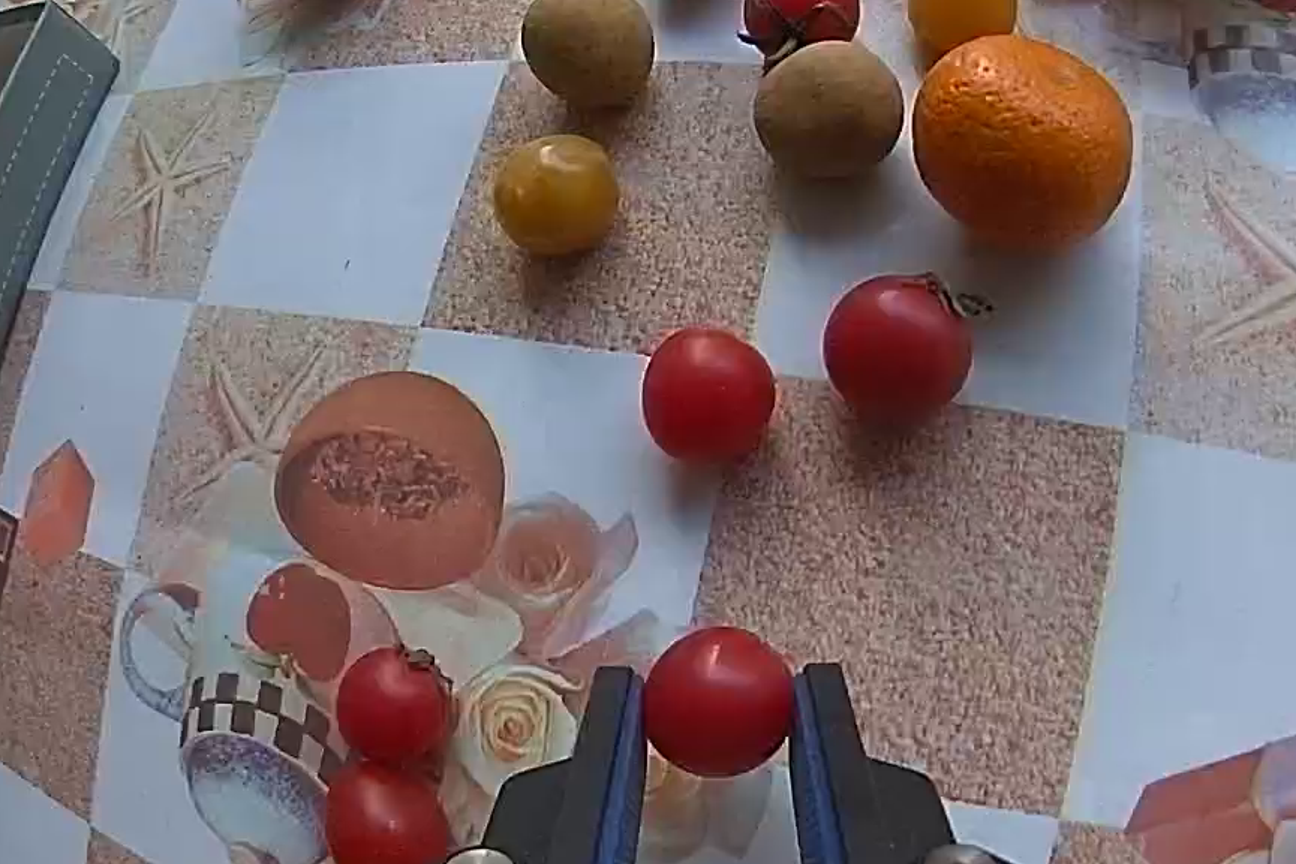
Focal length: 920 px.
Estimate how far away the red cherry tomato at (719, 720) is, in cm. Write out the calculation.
True span ≈ 2.0 cm
Endpoints: (719, 626), (719, 780)
Span in the image = 780 - 626 = 154 px
Distance = focal length · true span / span in the image = 920 · 2.0 / 154 = 11.9 cm
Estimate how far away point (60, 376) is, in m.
0.200
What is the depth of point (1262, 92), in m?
0.149
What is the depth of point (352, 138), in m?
0.192
